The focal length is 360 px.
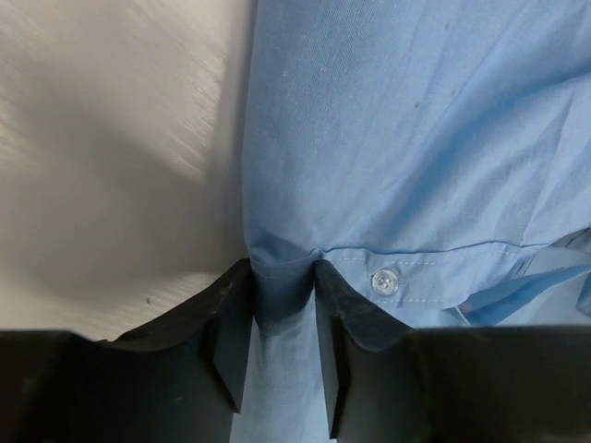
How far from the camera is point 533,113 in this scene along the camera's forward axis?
14.5 cm

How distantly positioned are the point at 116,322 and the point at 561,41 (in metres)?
0.204

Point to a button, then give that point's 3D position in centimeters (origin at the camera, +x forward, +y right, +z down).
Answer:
(385, 281), at (15.1, 3.8, 2.4)

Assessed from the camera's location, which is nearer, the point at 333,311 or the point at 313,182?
the point at 333,311

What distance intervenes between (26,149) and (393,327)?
106 mm

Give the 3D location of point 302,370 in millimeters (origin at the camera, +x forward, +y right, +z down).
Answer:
(146, 3, 61)

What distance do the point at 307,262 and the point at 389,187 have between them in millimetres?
43

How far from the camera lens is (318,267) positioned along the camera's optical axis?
0.129 m

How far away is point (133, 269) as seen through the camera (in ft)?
0.420

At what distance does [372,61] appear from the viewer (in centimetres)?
11.2

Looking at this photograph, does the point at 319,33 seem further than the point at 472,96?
No

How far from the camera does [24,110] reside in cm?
9.3

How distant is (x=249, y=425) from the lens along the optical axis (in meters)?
0.148

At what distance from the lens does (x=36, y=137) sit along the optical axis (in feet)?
0.319

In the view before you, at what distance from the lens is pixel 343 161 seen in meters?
0.124

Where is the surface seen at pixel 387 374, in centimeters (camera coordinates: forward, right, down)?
(4.2, 1.1, 1.8)

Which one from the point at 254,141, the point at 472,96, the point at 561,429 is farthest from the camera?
the point at 472,96

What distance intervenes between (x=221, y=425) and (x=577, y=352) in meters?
0.080
